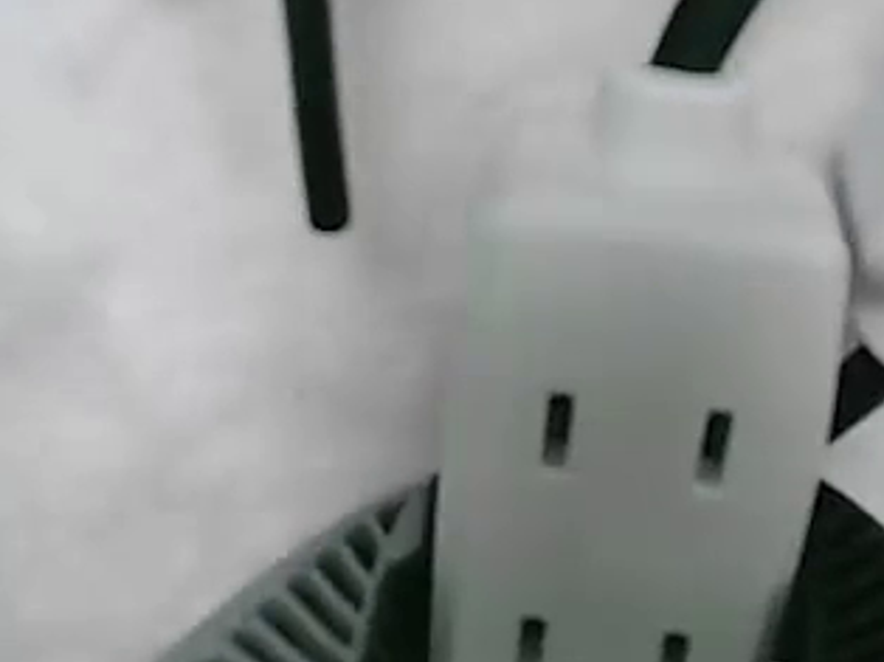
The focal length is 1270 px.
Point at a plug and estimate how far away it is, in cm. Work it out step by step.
Pixel: (660, 266)
Endpoints: (455, 365), (827, 427)
Span in pixels = √((827 - 455)² + (427 - 365)²) = 377 px
Actual span ≈ 2.8 cm
Depth = focal length × actual span / span in pixels = 1270 × 2.8 / 377 = 9.4 cm
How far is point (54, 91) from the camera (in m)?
0.10
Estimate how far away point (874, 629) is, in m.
0.10
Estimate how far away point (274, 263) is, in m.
0.11
